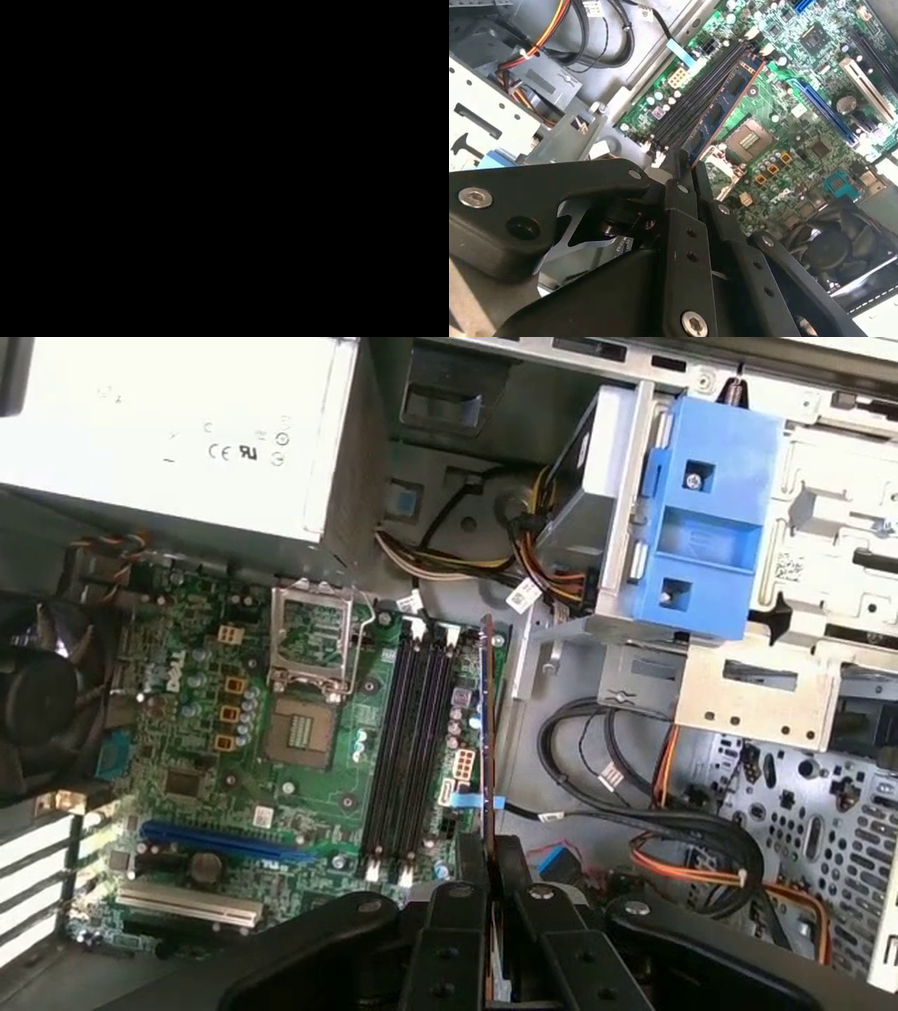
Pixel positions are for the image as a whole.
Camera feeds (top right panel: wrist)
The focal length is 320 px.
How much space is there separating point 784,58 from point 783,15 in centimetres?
3.8

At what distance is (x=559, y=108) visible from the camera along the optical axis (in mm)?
296

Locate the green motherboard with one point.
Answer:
(803,80)

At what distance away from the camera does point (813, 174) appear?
0.37 m

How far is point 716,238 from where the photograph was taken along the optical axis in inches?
4.11

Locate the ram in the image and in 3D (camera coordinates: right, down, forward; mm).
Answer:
(726, 110), at (24, -27, 148)

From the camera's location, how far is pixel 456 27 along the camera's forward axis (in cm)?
22.7

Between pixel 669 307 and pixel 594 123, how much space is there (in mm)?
278

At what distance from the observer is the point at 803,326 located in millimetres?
90

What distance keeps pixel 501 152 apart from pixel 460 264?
0.512 ft

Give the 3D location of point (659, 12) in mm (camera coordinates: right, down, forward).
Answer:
(-13, -148, 309)

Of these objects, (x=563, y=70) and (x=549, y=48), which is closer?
(x=563, y=70)

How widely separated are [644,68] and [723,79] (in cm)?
8.2

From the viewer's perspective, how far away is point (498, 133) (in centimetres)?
19.7

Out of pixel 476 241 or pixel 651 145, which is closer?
pixel 476 241

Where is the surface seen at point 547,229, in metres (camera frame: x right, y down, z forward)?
(-0.028, 0.014, 0.071)

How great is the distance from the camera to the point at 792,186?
1.250 ft

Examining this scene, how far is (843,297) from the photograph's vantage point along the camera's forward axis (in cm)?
27.2
